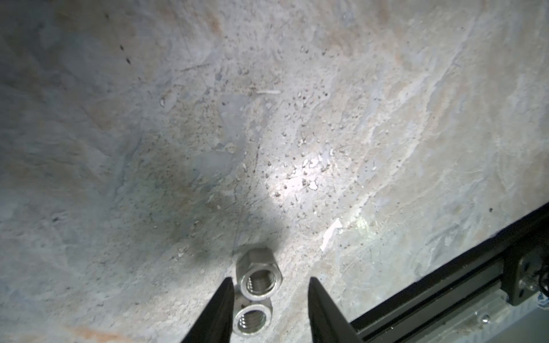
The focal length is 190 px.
Along where the gripper points, the separation between its tips and the silver hex nuts at <258, 277> is 1.2 cm.
